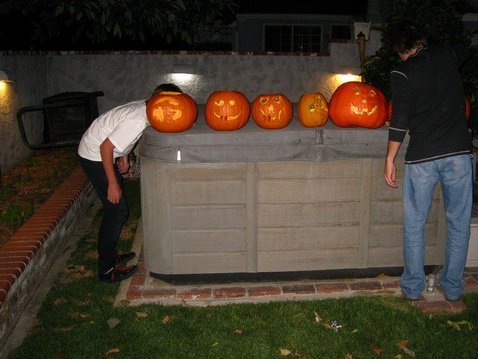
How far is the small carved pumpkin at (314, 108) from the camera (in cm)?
387.9
